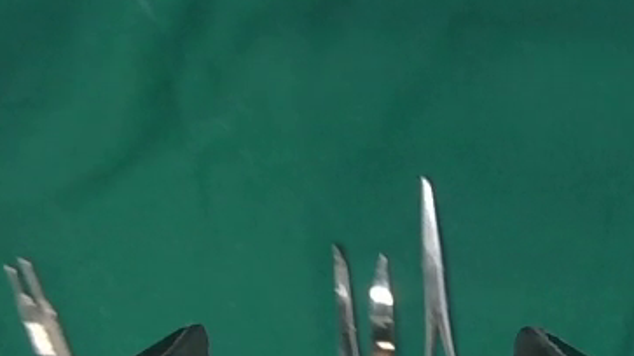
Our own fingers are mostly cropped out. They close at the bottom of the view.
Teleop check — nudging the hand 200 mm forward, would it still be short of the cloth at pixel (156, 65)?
No
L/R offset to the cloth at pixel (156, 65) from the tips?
7.5 cm left or so.
